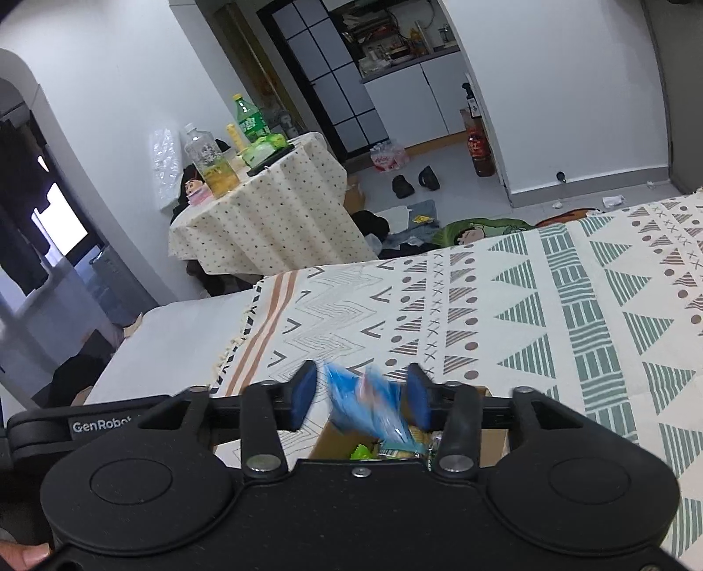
Question: What's the camera's distance to the point at (311, 256), in millimeters?
Answer: 890

Question: am i right that the point at (578, 107) is further from camera than the blue snack packet
True or false?
Answer: True.

Question: Has the point at (434, 519) got more than 60 mm of space between it and the camera? True or false?
Answer: False.

